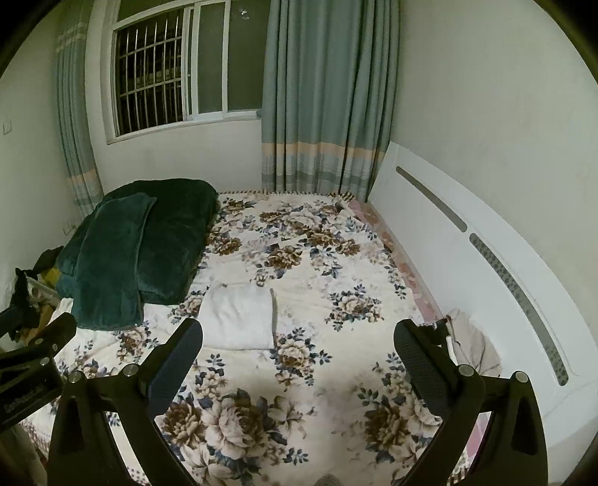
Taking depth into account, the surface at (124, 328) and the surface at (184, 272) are 33.5 centimeters apart.
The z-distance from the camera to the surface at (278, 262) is 96.8 centimeters.
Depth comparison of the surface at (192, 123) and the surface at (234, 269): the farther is the surface at (192, 123).
